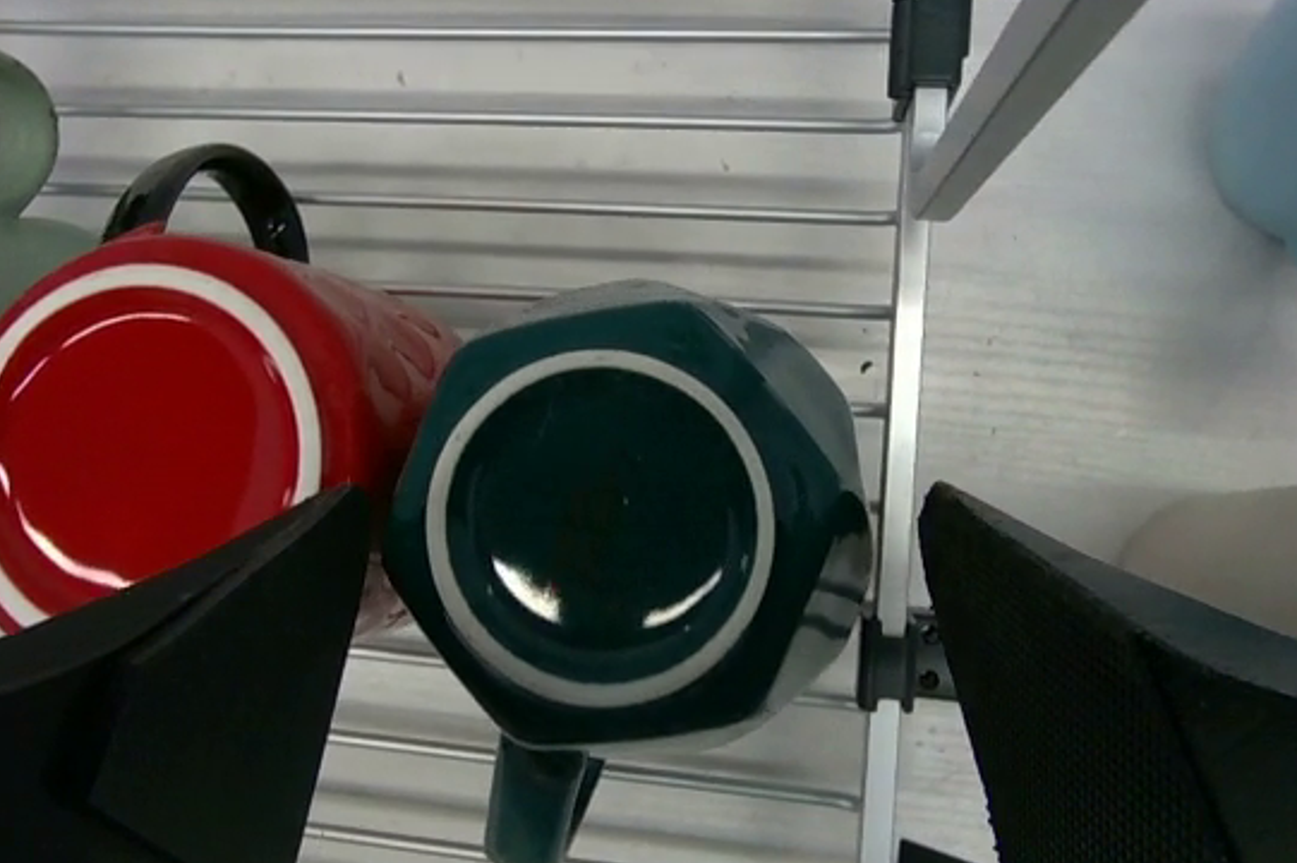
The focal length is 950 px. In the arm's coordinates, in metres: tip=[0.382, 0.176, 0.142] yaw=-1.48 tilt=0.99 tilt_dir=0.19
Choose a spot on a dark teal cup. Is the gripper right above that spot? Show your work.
Dark teal cup: at (631, 552)
Going straight down, the gripper lands at: (638, 495)
Gap right in the image ≈ 0.003 m
Gap up in the image ≈ -0.007 m
Image right, in the arm's axes = (cos(yaw), sin(yaw)) = (cos(-1.48), sin(-1.48)) = (0.091, -0.996)
Image up, in the arm's axes = (-sin(yaw), cos(yaw)) = (0.996, 0.091)
Move = gap right × image right + gap up × image up = 0.003 × (0.091, -0.996) + (-0.007) × (0.996, 0.091) = (-0.007, -0.004) m
Goal = tip + move = (0.382, 0.176) + (-0.007, -0.004) = (0.375, 0.172) m
Length of the move = √((-0.007)² + (-0.004)²) = 0.008 m
Lined up (within 0.02 m)? 0.008 < 0.02, so yes
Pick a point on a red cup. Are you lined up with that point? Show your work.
Red cup: at (183, 384)
Going straight down, the gripper lands at: (638, 495)
Gap right in the image ≈ -0.080 m
Gap up in the image ≈ 0.019 m
Image right, in the arm's axes = (cos(yaw), sin(yaw)) = (cos(-1.48), sin(-1.48)) = (0.091, -0.996)
Image up, in the arm's axes = (-sin(yaw), cos(yaw)) = (0.996, 0.091)
Move = gap right × image right + gap up × image up = -0.080 × (0.091, -0.996) + 0.019 × (0.996, 0.091) = (0.012, 0.081) m
Goal = tip + move = (0.382, 0.176) + (0.012, 0.081) = (0.394, 0.257) m
Length of the move = √(0.012² + 0.081²) = 0.082 m
Lined up (within 0.02 m)? 0.082 ≥ 0.02, so no
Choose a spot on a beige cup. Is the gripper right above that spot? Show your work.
Beige cup: at (1295, 559)
Going straight down, the gripper lands at: (638, 495)
Gap right in the image ≈ 0.115 m
Gap up in the image ≈ -0.013 m
Image right, in the arm's axes = (cos(yaw), sin(yaw)) = (cos(-1.48), sin(-1.48)) = (0.091, -0.996)
Image up, in the arm's axes = (-sin(yaw), cos(yaw)) = (0.996, 0.091)
Move = gap right × image right + gap up × image up = 0.115 × (0.091, -0.996) + (-0.013) × (0.996, 0.091) = (-0.002, -0.116) m
Goal = tip + move = (0.382, 0.176) + (-0.002, -0.116) = (0.380, 0.060) m
Length of the move = √((-0.002)² + (-0.116)²) = 0.116 m
Lined up (within 0.02 m)? 0.116 ≥ 0.02, so no
